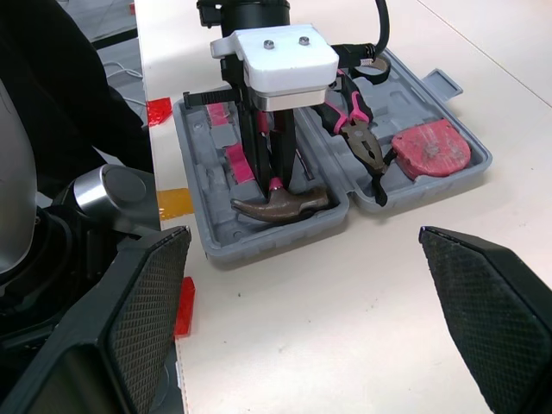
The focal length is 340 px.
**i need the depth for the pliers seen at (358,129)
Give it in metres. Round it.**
around 0.31 metres

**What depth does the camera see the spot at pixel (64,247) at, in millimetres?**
around 285 millimetres

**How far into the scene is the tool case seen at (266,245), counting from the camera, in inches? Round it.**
around 10 inches

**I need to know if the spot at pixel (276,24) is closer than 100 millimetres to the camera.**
no

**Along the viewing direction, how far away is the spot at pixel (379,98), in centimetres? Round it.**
around 33 centimetres

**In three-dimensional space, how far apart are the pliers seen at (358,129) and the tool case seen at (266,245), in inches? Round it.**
around 6 inches

